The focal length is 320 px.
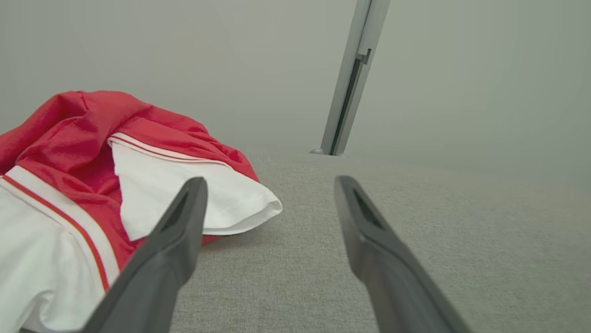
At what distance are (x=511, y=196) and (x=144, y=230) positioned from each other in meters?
0.52

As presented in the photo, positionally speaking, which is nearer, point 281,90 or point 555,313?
point 555,313

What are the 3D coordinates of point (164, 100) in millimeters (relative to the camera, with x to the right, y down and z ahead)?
(-305, -153, 723)

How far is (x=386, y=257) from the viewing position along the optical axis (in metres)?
0.07

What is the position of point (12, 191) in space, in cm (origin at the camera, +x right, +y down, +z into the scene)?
(-20.4, 1.8, 21.3)

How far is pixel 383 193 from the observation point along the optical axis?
0.41 metres

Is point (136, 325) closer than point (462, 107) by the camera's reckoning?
Yes

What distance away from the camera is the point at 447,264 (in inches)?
12.27

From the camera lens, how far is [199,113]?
751mm

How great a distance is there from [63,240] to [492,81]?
0.89 meters

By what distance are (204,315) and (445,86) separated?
76.1 cm

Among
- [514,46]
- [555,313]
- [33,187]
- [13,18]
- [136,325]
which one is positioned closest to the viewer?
[136,325]

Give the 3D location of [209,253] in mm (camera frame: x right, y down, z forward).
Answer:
(-72, 72, 263)

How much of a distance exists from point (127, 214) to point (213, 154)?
0.11 meters

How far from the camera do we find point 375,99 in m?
0.78

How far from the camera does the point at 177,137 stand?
1.064ft

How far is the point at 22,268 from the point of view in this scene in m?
0.18

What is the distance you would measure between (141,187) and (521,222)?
45.7 centimetres

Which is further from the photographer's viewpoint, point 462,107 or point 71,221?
point 462,107

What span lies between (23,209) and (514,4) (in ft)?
3.02

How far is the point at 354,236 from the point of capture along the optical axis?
8.3 cm

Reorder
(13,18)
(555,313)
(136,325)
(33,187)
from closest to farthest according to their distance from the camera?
(136,325) < (33,187) < (555,313) < (13,18)

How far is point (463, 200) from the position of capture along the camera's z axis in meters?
0.45
